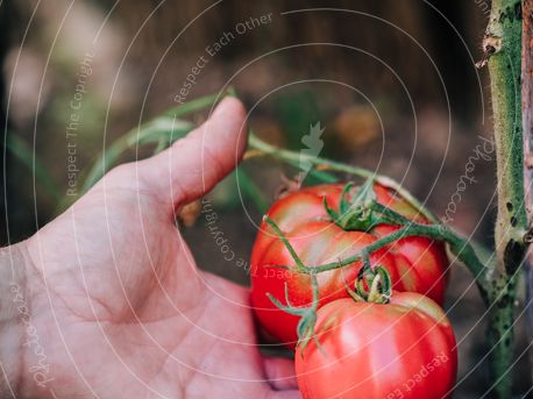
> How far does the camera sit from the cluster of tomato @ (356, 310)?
Estimated at 20.3in.
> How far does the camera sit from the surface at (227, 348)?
Estimated at 24.0in.
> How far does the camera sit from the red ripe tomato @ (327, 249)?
Estimated at 21.2in.
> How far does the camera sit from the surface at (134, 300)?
Estimated at 23.4in.
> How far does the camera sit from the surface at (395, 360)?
Estimated at 20.0in.
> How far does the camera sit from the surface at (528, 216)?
Estimated at 21.0in.
